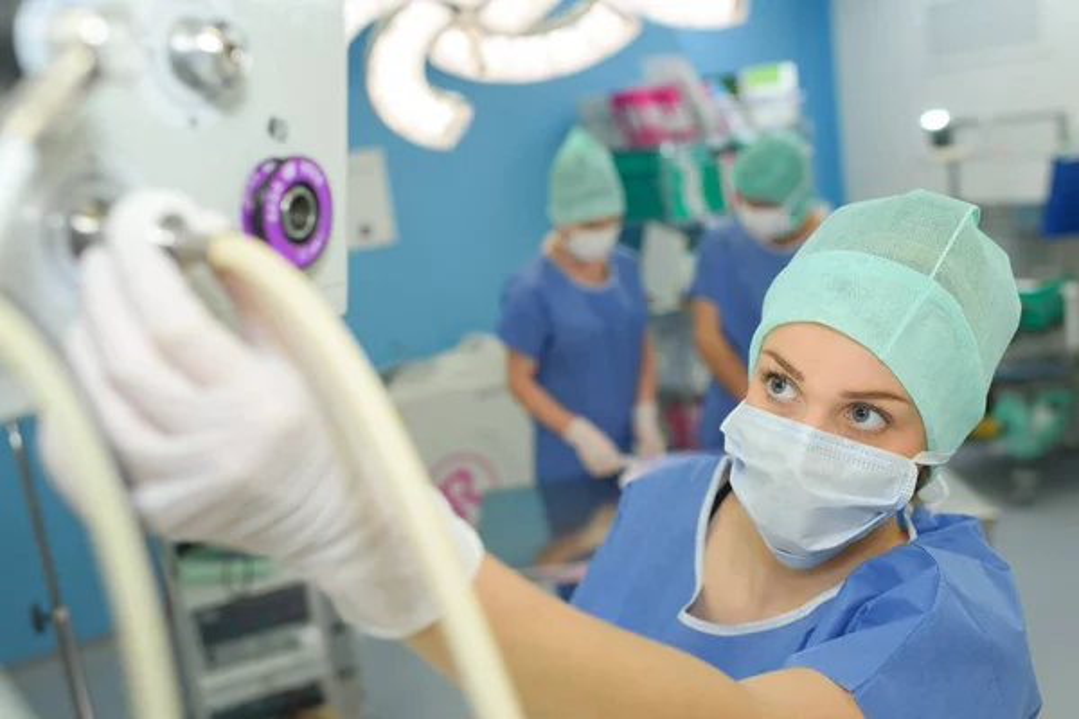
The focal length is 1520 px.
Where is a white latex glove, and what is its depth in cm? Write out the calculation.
Pixel: (234, 444)
Edge pixels: (83, 301), (428, 624)
Span in pixels = sqrt((428 - 83)^2 + (624 - 301)^2) = 473 px
Physical span: about 22.9 cm
Distance from the camera = focal length * physical span / span in pixels = 1520 * 22.9 / 473 = 73.6 cm
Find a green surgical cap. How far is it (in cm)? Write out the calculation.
Pixel: (909, 299)
Edge pixels: (819, 230), (995, 371)
Span in pixels = sqrt((995 - 819)^2 + (371 - 230)^2) = 226 px
Physical span: about 16.7 cm
Distance from the camera = focal length * physical span / span in pixels = 1520 * 16.7 / 226 = 112.3 cm
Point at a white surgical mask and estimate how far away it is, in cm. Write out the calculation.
Pixel: (813, 484)
Edge pixels: (727, 453), (905, 505)
Span in pixels = sqrt((905 - 727)^2 + (505 - 453)^2) = 185 px
Physical span: about 14.3 cm
Distance from the camera = focal length * physical span / span in pixels = 1520 * 14.3 / 185 = 117.5 cm
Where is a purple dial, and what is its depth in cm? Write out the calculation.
Pixel: (290, 209)
Edge pixels: (276, 160), (308, 265)
Span in pixels = sqrt((308 - 276)^2 + (265 - 160)^2) = 110 px
Physical span: about 6.3 cm
Distance from the camera = focal length * physical span / span in pixels = 1520 * 6.3 / 110 = 87.1 cm
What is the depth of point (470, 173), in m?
3.540
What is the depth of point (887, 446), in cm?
114.7
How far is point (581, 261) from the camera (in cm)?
238.1
